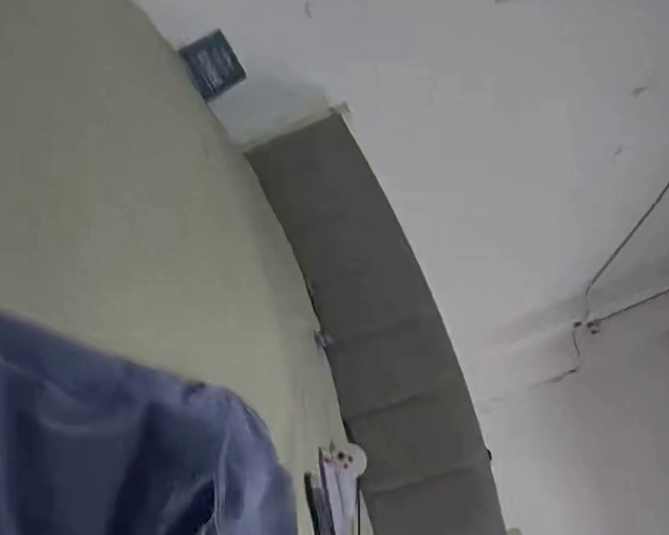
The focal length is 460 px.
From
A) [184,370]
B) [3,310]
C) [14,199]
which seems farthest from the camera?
[184,370]

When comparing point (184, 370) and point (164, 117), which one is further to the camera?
point (164, 117)

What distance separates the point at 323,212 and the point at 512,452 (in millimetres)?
4927

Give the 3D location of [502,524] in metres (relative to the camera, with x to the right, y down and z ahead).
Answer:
(0.375, 0.481, 0.801)

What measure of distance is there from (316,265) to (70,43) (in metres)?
0.790

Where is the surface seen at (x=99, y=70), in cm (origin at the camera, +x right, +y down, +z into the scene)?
(-19.5, -19.0, 35.7)

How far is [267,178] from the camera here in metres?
1.195

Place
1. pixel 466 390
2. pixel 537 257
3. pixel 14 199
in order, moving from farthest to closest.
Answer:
pixel 537 257, pixel 466 390, pixel 14 199

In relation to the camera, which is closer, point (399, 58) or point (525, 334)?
point (399, 58)

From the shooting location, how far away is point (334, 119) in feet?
4.179

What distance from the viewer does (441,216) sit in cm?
217.1

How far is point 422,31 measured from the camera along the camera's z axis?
4.025 ft

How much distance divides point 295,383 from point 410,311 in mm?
432

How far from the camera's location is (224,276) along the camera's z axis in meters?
0.489

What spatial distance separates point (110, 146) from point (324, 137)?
0.980m

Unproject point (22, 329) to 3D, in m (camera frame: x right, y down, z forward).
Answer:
(-0.118, 0.020, 0.144)

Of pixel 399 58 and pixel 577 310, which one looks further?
pixel 577 310

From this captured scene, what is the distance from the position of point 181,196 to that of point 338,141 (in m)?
0.853

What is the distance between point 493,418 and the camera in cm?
516.7

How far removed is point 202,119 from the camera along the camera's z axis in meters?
0.810

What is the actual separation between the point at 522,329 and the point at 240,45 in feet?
16.154

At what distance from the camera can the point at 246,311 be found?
521 mm

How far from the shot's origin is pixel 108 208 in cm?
26.7
